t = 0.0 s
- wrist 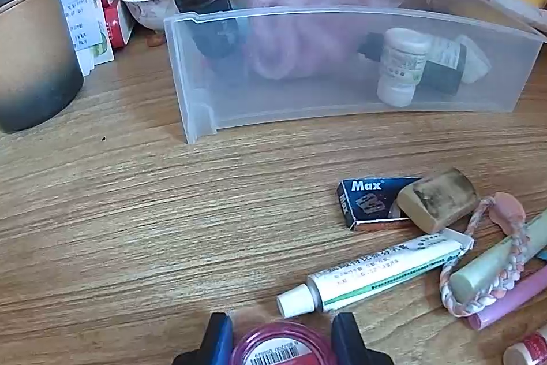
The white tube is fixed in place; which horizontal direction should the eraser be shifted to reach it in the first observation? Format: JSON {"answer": "left"}
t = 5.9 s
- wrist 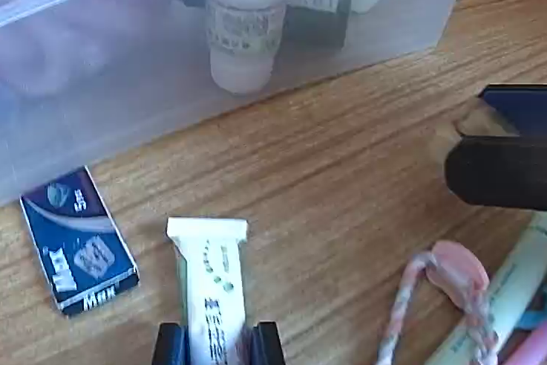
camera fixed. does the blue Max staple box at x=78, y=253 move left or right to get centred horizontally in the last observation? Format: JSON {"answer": "right"}
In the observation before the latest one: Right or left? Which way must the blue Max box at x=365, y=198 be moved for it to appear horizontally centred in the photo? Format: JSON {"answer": "left"}
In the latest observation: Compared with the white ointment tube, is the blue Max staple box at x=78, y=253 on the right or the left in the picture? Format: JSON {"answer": "left"}
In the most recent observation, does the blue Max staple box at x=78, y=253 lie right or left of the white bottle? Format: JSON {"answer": "left"}
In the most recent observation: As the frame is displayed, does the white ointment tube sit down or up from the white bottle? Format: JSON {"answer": "down"}
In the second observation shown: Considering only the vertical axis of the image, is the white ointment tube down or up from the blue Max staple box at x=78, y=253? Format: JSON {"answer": "down"}
